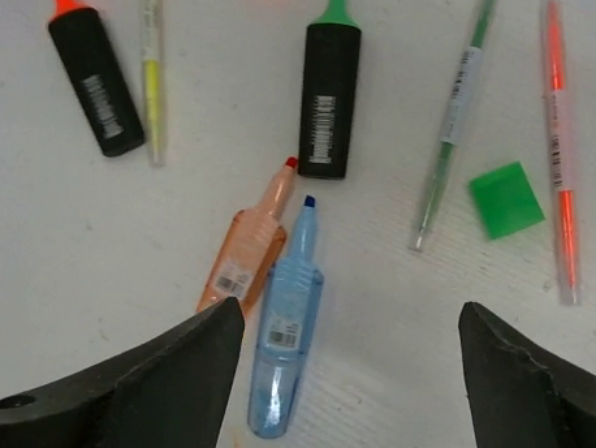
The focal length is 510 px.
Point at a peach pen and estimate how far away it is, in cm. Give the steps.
Pixel: (246, 245)
Edge pixels: (229, 227), (281, 250)
Apparent span = sqrt((281 - 229)**2 + (250 - 227)**2) = 57 px
Actual span ~ 2.8 cm
Distance = focal length * actual span / apparent span = 510 * 2.8 / 57 = 25.1 cm
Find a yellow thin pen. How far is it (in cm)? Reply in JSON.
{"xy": [150, 42], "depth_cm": 25.9}
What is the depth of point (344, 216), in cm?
25.3
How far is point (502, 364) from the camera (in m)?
0.104
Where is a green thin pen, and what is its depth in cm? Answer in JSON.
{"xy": [456, 100], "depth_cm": 24.6}
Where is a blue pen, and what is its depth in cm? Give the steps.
Pixel: (283, 341)
Edge pixels: (260, 437), (315, 204)
Apparent span = sqrt((315 - 260)**2 + (437 - 204)**2) = 239 px
Actual span ~ 11.5 cm
Distance = focal length * actual span / apparent span = 510 * 11.5 / 239 = 24.5 cm
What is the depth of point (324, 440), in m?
0.250
